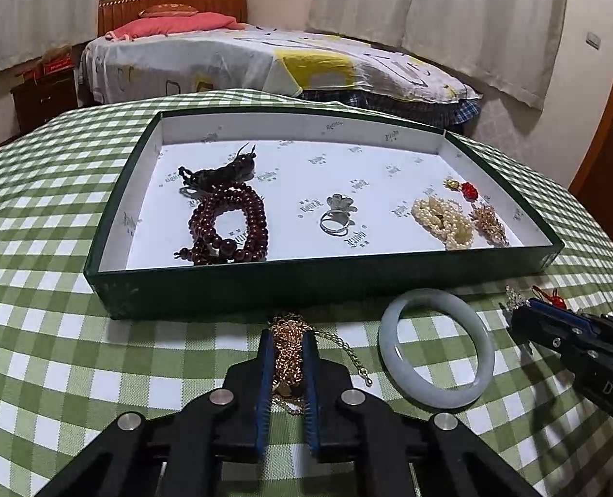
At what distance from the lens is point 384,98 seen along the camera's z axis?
2.454 feet

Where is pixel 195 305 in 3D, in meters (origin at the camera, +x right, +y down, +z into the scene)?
(-0.050, 0.025, 0.126)

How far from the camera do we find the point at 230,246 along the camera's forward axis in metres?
0.149

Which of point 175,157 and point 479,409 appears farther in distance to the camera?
point 175,157

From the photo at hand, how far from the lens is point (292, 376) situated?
11.2 cm

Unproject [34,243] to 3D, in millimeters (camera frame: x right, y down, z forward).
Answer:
(-190, -7, 144)

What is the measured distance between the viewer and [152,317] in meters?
0.127

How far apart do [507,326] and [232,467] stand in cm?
17.8

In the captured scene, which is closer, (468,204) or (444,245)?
(444,245)

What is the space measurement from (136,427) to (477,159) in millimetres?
360

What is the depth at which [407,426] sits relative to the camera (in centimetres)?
6.6

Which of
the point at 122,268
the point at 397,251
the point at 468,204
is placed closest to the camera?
the point at 122,268

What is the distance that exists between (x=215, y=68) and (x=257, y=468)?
0.707 metres

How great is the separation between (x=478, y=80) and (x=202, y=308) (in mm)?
1811

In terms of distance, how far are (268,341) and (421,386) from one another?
7.1cm

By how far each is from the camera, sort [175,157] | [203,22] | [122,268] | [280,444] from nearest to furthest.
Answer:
[280,444] < [122,268] < [175,157] < [203,22]

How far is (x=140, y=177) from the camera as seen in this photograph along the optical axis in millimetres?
184

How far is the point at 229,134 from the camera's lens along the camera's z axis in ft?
0.904

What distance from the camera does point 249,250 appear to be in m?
0.154

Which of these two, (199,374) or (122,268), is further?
(122,268)

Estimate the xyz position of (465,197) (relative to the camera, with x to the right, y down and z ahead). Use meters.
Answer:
(0.163, -0.054, 0.273)

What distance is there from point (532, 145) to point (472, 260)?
5.639 ft

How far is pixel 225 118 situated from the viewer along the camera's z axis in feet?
0.871
